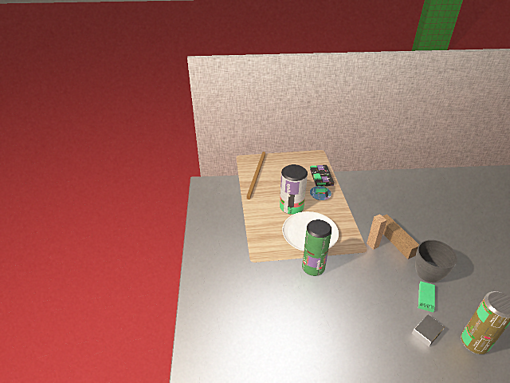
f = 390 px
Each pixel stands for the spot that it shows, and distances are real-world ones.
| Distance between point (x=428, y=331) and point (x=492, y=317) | 13cm |
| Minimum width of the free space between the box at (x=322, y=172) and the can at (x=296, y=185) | 8cm |
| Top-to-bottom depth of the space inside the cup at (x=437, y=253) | 6cm |
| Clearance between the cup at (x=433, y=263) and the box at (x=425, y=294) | 1cm |
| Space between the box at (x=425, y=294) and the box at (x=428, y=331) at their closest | 2cm |
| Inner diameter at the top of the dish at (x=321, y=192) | 6cm |
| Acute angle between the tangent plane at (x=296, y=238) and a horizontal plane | 0 deg |
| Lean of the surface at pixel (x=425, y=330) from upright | 90 deg |
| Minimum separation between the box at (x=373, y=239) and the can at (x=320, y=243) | 13cm |
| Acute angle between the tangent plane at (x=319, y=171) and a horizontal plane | 0 deg |
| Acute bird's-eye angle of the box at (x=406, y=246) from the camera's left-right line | 64 deg |
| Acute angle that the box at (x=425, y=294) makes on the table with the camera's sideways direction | 70 deg |
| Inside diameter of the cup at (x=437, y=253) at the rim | 8cm |
